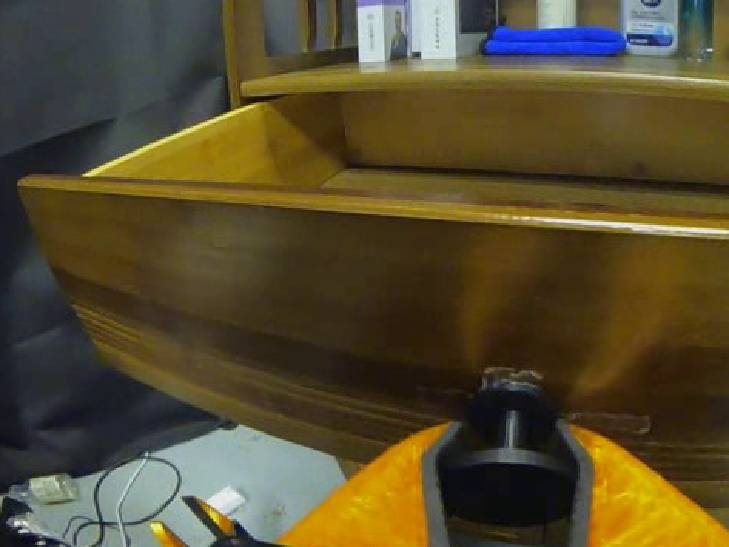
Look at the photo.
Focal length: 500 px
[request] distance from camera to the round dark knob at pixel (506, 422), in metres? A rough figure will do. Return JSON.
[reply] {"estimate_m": 0.12}
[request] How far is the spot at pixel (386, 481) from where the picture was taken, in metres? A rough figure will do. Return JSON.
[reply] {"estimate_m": 0.11}
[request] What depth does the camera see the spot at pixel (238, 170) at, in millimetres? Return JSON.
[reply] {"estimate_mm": 353}
